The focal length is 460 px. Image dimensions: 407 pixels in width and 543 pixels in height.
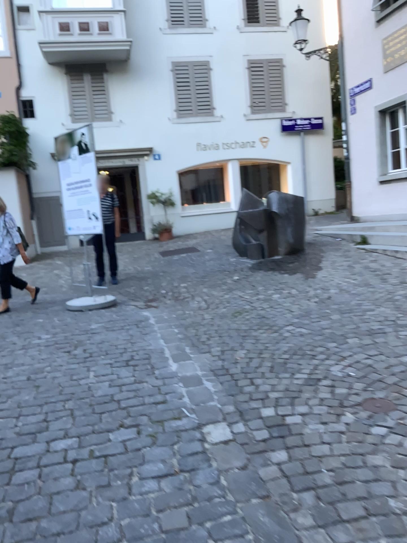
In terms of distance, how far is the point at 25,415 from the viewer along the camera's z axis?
2.85m

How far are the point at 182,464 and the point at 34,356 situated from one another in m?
2.27

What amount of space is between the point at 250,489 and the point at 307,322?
7.98 ft

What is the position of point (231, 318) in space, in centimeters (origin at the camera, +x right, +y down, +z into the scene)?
(29, 54, 469)

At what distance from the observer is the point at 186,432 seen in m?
2.50

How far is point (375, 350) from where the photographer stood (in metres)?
3.33

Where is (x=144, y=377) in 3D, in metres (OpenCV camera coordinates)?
(-0.43, 0.82, 3.32)

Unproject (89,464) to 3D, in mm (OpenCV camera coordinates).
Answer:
(-564, 988, 2262)

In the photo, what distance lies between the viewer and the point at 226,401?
2.83 metres

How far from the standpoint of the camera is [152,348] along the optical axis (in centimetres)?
400

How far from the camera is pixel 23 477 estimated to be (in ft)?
7.27

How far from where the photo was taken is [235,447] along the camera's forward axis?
2301mm

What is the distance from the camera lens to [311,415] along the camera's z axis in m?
2.50

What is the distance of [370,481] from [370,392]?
847mm

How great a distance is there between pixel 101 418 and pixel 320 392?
4.36ft

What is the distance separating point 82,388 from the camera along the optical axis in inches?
126

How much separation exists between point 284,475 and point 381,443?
1.68 feet
